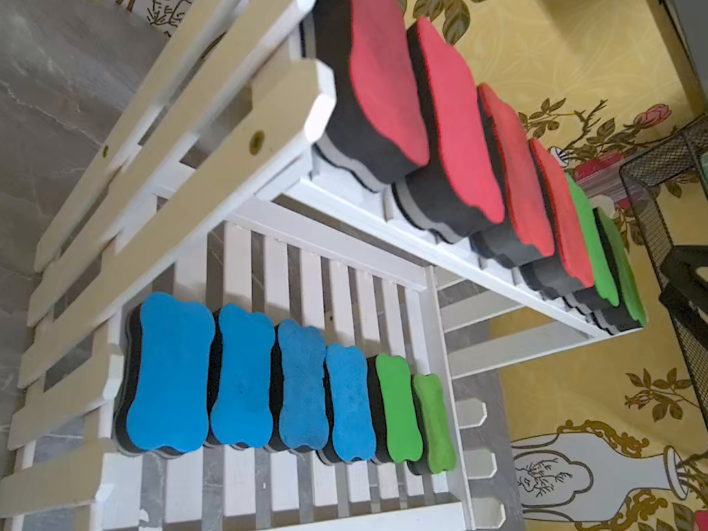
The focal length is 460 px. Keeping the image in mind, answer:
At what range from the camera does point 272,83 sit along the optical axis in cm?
14.1

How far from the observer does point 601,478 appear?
2.343 ft

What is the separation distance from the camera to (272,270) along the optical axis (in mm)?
308

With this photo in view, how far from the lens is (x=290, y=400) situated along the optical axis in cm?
25.4

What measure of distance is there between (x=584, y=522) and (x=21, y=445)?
76.8 centimetres

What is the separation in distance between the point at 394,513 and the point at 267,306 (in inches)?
6.06

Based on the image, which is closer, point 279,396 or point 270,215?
point 279,396

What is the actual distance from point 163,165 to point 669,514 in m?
0.786

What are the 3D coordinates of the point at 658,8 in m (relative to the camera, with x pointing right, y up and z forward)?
(0.345, 0.271, 0.573)

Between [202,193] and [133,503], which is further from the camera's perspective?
[133,503]

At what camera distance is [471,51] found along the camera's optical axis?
591 mm

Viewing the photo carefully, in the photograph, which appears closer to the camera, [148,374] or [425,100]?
[425,100]

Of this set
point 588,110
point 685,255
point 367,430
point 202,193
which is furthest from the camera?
point 588,110

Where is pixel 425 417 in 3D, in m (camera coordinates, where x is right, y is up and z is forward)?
(0.052, -0.108, 0.340)

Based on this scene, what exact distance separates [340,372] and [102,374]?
15.4 cm

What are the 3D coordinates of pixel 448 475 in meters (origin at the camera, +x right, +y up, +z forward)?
(0.076, -0.160, 0.366)

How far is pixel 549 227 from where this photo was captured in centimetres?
20.1

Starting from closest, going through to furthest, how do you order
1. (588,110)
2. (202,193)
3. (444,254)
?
(202,193) → (444,254) → (588,110)

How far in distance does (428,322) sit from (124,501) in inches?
11.31

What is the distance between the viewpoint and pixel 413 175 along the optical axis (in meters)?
0.149

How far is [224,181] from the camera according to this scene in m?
0.135

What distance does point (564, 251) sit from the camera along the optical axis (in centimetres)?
20.8

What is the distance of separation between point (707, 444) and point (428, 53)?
2.392 ft
